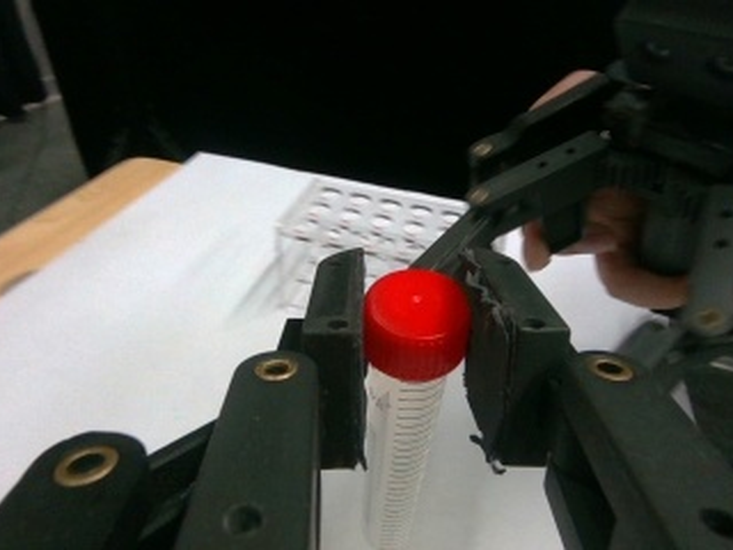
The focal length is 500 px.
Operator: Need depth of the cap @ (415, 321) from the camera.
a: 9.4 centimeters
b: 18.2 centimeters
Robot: a
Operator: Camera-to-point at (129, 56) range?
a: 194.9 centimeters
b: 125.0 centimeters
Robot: b
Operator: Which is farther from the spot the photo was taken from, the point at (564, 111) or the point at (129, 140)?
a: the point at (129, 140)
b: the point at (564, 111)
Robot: a
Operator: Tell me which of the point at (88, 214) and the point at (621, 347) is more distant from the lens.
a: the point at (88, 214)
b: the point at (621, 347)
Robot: a
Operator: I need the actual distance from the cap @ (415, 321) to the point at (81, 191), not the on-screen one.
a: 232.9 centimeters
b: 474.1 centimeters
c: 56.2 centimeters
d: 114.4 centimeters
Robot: c
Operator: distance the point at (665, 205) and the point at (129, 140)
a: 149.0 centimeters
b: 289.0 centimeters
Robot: a
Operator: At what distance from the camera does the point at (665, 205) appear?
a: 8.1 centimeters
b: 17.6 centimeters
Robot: b
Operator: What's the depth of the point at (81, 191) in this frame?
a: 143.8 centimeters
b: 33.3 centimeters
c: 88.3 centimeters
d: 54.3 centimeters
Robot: d
